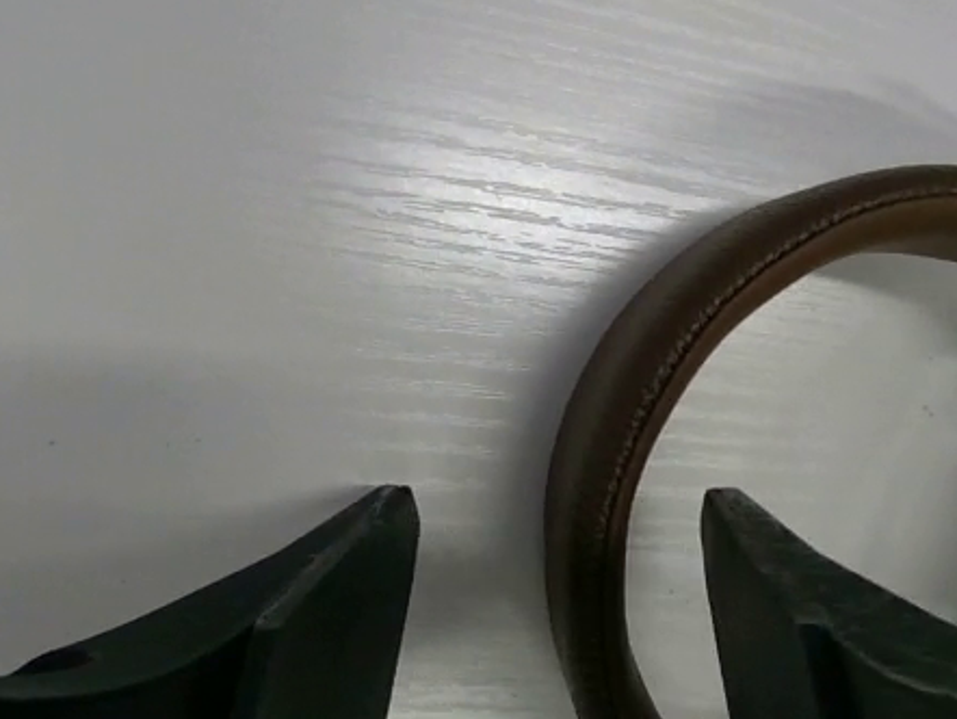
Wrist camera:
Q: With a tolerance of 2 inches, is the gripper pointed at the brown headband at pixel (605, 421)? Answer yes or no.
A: yes
